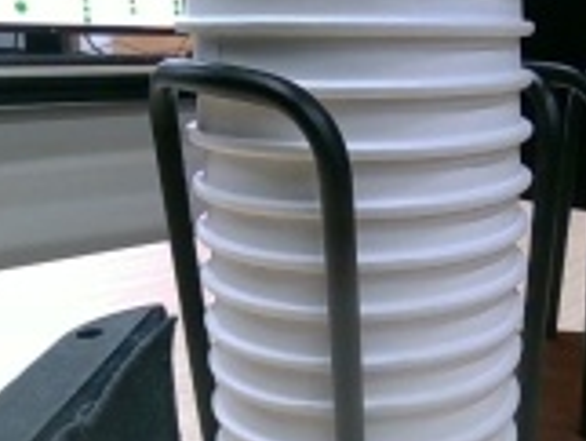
point (525, 340) camera range ... 0.7 feet
depth to point (34, 136) ... 5.0 feet
point (85, 89) distance to camera ... 3.9 feet
measured depth of point (118, 23) ... 6.2 feet
farther one between point (413, 235) and point (132, 118) ... point (132, 118)
